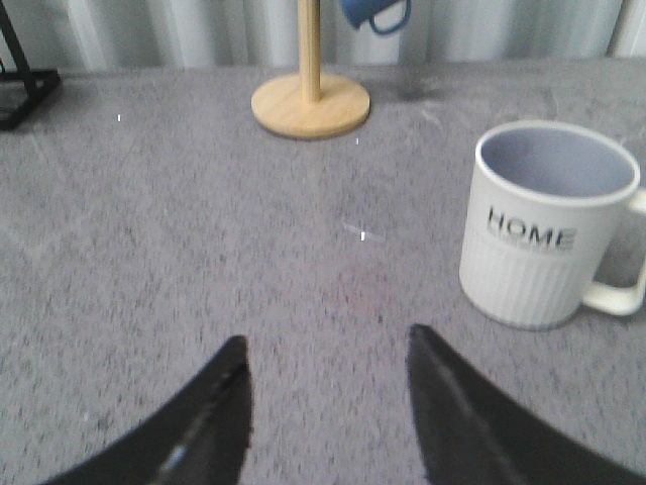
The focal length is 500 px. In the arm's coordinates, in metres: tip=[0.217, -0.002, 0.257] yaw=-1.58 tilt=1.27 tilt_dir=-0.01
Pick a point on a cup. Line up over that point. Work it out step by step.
Cup: at (544, 227)
Where the gripper would land: below the image
Gap right in the image ≈ 0.111 m
Gap up in the image ≈ 0.131 m
Image right, in the arm's axes = (cos(yaw), sin(yaw)) = (cos(-1.58), sin(-1.58)) = (-0.009, -1.000)
Image up, in the arm's axes = (-sin(yaw), cos(yaw)) = (1.000, -0.009)
Move = gap right × image right + gap up × image up = 0.111 × (-0.009, -1.000) + 0.131 × (1.000, -0.009) = (0.130, -0.112) m
New position = tip + move = (0.217, -0.002) + (0.130, -0.112) = (0.347, -0.114) m
Length of the move = √(0.130² + (-0.112)²) = 0.172 m
Lined up before the move (within 0.02 m)? 0.172 ≥ 0.02, so no
